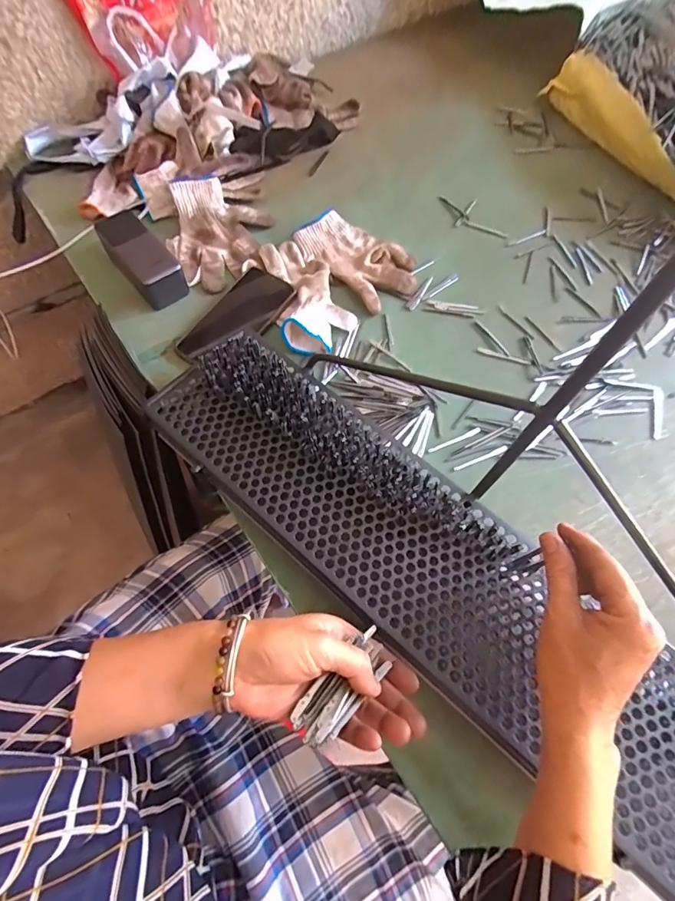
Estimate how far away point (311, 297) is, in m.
0.553
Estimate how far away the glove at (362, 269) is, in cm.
61.2
